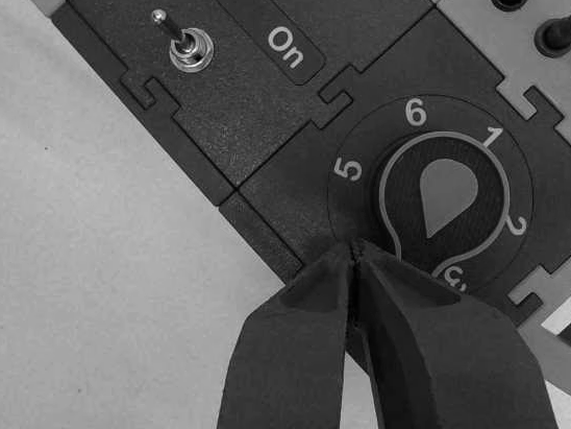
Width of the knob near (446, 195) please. Width-wise, the knob near (446, 195) comes in at 4.1 centimeters.
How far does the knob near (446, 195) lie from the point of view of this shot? The distance between the lens and the knob near (446, 195) is 13.7 centimeters.
